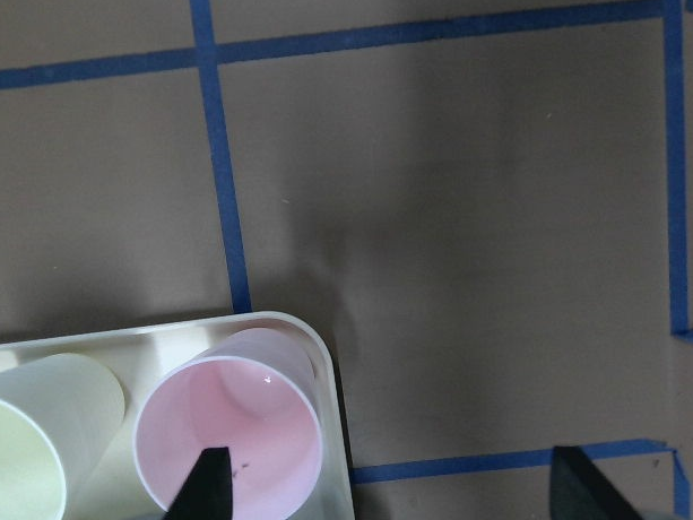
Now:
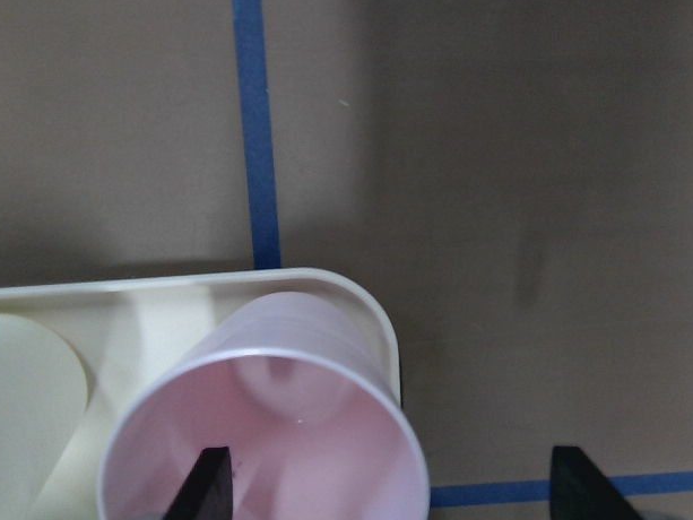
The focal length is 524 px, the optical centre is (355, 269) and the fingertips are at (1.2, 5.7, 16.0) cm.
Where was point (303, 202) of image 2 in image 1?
[265, 266]
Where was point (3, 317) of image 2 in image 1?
[66, 355]
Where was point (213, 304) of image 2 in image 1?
[206, 339]
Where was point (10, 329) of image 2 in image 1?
[73, 362]
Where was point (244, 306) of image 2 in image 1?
[226, 339]
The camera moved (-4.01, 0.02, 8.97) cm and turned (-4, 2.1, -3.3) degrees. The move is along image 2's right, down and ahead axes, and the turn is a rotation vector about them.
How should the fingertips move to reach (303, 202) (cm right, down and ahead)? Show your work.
Match in image 1: (265, 266)
Lens distortion: small
Corrected for the turn = (265, 266) rotated by (4, -2.1, 3.3) degrees = (246, 223)
Shift in x = 246 - 303 = -57 px
Pixels from centre = 246 - 355 = -109 px
Depth = (focal length * move right - pixels from centre * move ahead) / shift = (524 * (-4.01) - (-109) * 8.97) / (-57) = (-2101.24 - (-977.73)) / (-57) = -1123.51 / (-57) = 19.7 cm
Right of the camera = (x - centre x) * depth / focal length = (303 - 355) * 19.7 / 524 = -2.0 cm
Down from the camera = (y - centre y) * depth / focal length = (202 - 269) * 19.7 / 524 = -2.5 cm
From the fingertips = (right, down, depth) - fingertips = (-2.0, -2.5, 19.7) - (1.2, 5.7, 16.0) = (-3.2, -8.2, 3.7) cm
Would the fingertips close on that exact spot? no
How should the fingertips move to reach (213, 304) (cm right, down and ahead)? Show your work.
Match in image 1: (206, 339)
Lens distortion: small
Corrected for the turn = (206, 339) rotated by (4, -2.1, 3.3) degrees = (183, 293)
Shift in x = 183 - 213 = -30 px
Pixels from centre = 183 - 355 = -172 px
Depth = (focal length * move right - pixels from centre * move ahead) / shift = (524 * (-4.01) - (-172) * 8.97) / (-30) = (-2101.24 - (-1542.84)) / (-30) = -558.4 / (-30) = 18.6 cm
Right of the camera = (x - centre x) * depth / focal length = (213 - 355) * 18.6 / 524 = -5.0 cm
Down from the camera = (y - centre y) * depth / focal length = (304 - 269) * 18.6 / 524 = 1.2 cm
From the fingertips = (right, down, depth) - fingertips = (-5.0, 1.2, 18.6) - (1.2, 5.7, 16.0) = (-6.2, -4.5, 2.6) cm
Would the fingertips close on that exact spot? no
